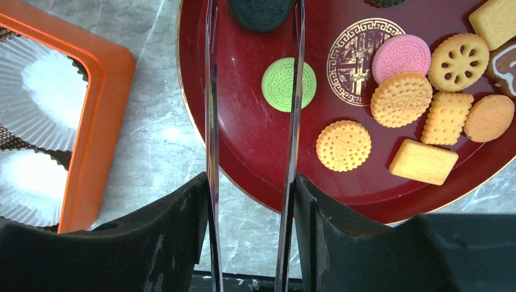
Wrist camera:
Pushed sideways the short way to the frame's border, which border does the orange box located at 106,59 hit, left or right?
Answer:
left
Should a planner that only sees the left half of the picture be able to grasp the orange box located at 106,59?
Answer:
yes
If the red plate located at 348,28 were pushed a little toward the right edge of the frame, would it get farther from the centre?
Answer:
yes
